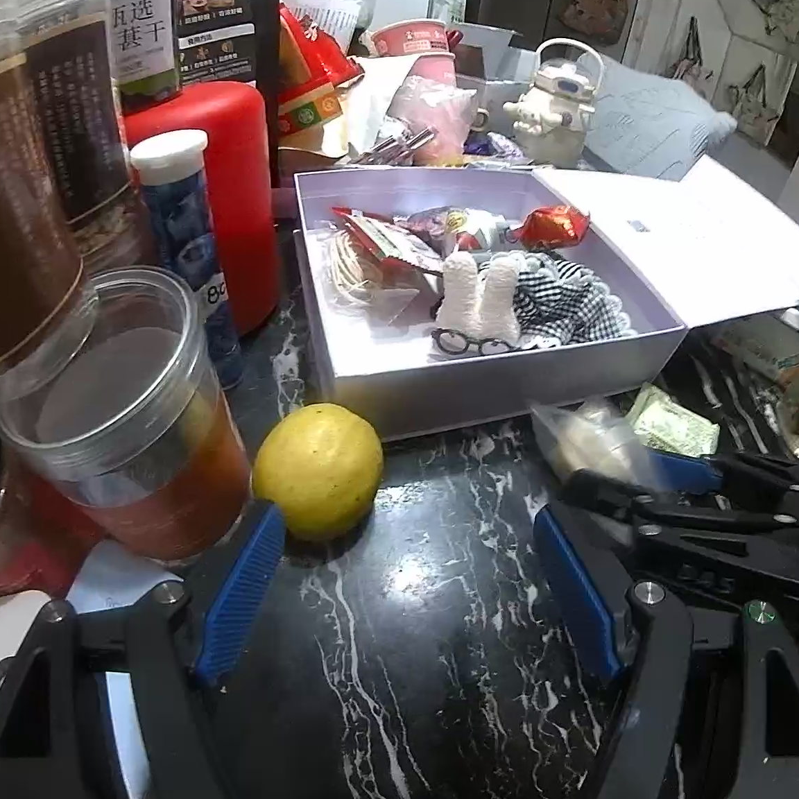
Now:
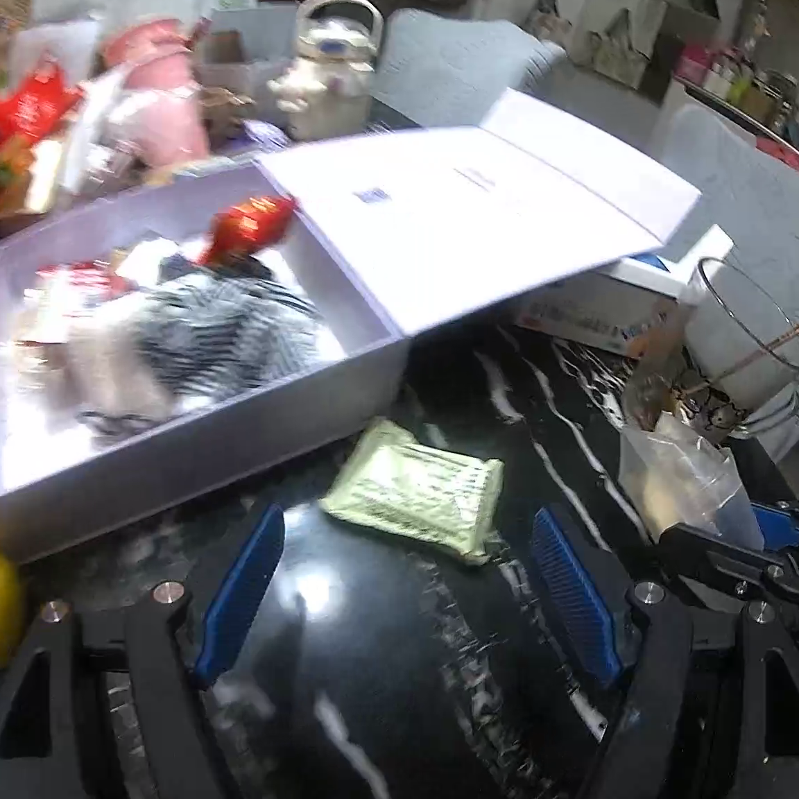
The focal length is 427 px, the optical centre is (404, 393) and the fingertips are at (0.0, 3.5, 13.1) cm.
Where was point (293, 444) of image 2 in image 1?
[602, 387]
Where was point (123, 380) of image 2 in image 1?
[495, 311]
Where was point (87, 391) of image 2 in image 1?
[451, 313]
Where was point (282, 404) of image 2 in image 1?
[603, 357]
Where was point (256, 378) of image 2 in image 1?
[585, 334]
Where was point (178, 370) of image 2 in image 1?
[536, 314]
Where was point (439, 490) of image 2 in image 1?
[689, 436]
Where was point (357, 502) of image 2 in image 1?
[644, 434]
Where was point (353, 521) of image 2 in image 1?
[647, 446]
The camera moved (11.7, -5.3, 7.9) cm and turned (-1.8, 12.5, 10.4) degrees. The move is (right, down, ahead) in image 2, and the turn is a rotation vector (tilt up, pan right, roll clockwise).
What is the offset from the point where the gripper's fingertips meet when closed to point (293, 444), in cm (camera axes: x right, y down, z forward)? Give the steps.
Match in image 1: (602, 387)
Lens distortion: too large to triangulate
Depth by eye ≈ 19.2 cm
Right of the camera ≈ -5.2 cm
Down from the camera ≈ 2.4 cm
From the fingertips = (right, down, depth) − fingertips = (-5.2, 2.4, 19.2) − (0.0, 3.5, 13.1) = (-5.2, -1.1, 6.1) cm
Would the fingertips close on that exact spot? no
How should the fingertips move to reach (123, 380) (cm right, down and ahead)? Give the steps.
Match in image 1: (495, 311)
Lens distortion: too large to triangulate
Depth by eye ≈ 16.4 cm
Right of the camera ≈ -12.8 cm
Down from the camera ≈ -0.6 cm
From the fingertips = (right, down, depth) − fingertips = (-12.8, -0.6, 16.4) − (0.0, 3.5, 13.1) = (-12.8, -4.1, 3.3) cm
Would the fingertips close on that exact spot? no
